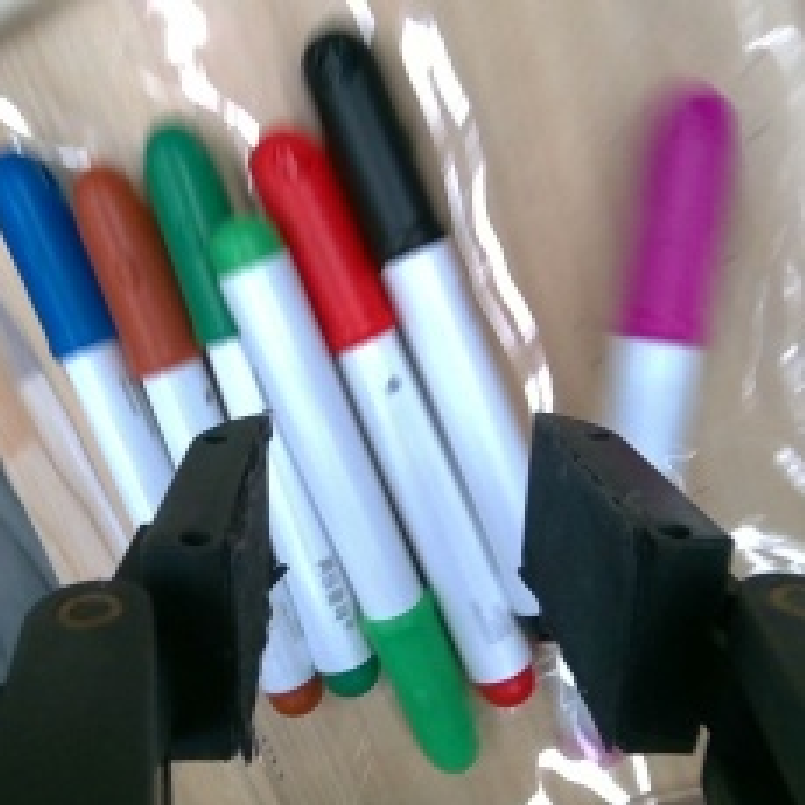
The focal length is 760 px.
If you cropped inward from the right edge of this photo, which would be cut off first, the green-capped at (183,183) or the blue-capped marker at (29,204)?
The green-capped

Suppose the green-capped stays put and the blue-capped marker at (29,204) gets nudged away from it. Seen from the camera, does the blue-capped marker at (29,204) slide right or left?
Left

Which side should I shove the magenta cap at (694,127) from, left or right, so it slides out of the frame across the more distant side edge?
Right

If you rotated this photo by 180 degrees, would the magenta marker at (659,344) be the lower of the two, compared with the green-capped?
No

